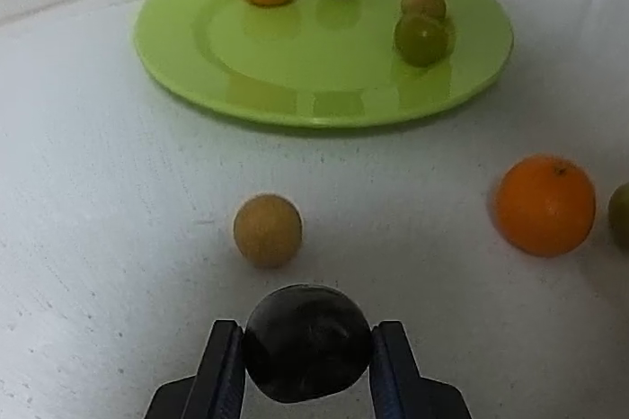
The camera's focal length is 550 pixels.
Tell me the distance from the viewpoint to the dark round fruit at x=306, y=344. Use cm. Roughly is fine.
11 cm
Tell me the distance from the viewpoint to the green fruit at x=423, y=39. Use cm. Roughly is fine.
27 cm
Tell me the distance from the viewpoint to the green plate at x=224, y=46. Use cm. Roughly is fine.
30 cm
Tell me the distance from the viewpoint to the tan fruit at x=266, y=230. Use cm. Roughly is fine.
19 cm
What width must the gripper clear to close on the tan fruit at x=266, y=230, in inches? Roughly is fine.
1 in
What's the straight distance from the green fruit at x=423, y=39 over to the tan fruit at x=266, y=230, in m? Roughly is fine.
0.15 m
